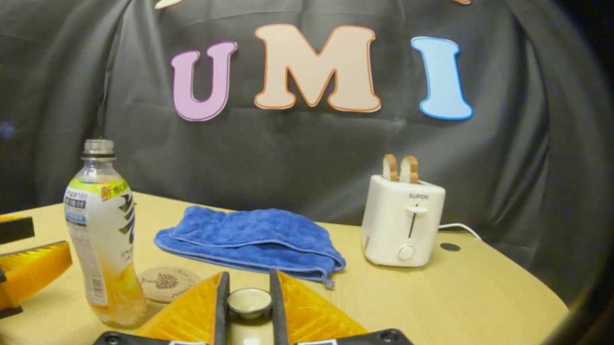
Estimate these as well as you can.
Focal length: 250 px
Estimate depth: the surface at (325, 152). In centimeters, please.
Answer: I'd estimate 74.5 centimeters.
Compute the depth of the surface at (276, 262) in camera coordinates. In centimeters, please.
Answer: It's roughly 37.4 centimeters from the lens.
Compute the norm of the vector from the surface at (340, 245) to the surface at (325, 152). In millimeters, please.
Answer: Roughly 328 millimeters in a straight line.
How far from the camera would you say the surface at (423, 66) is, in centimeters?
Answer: Approximately 65.1 centimeters.
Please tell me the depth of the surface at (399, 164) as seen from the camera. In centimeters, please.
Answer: About 69.3 centimeters from the camera.
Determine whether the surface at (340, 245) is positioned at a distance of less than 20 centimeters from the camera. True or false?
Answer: false
